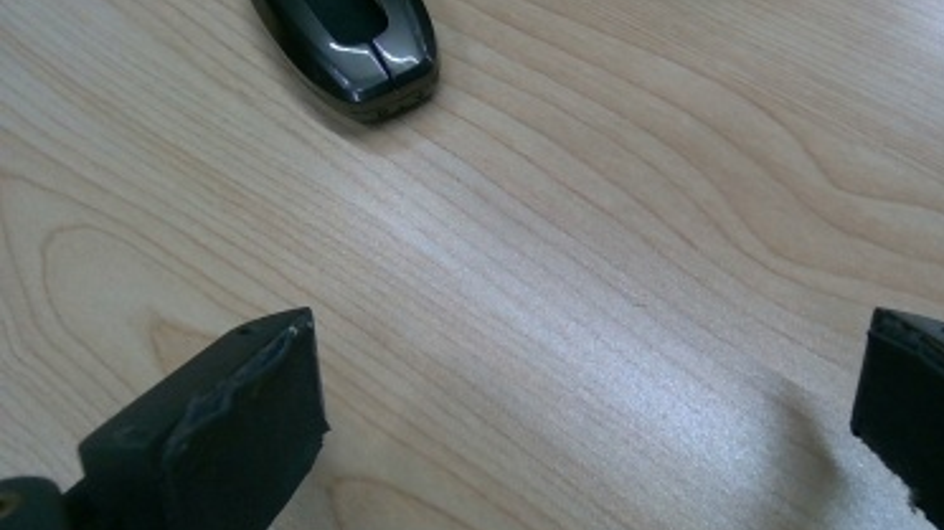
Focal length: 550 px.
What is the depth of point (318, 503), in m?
0.105
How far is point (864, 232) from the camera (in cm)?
12.4
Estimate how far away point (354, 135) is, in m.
0.143
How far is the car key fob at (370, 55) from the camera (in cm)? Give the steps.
Actual span ≈ 3.9 cm
Endpoints: (288, 55), (437, 55)
Span in pixels = 437 − 288 = 149 px
Depth = focal length × actual span / span in pixels = 550 × 3.9 / 149 = 14.4 cm
